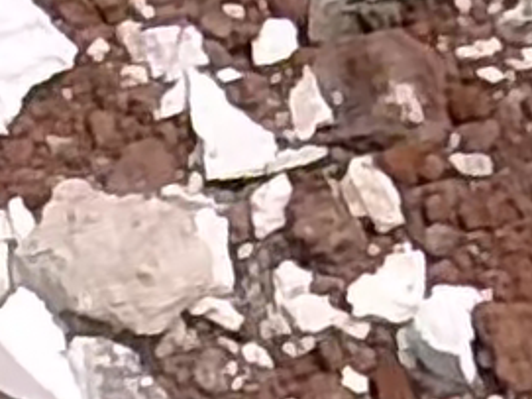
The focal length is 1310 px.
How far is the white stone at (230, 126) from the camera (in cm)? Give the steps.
Edges: (201, 71), (230, 182)
Physical span ≈ 7.1 cm
Span in the image = √((230 − 201)² + (182 − 71)²) = 115 px
Depth = focal length × physical span / span in the image = 1310 × 7.1 / 115 = 80.9 cm
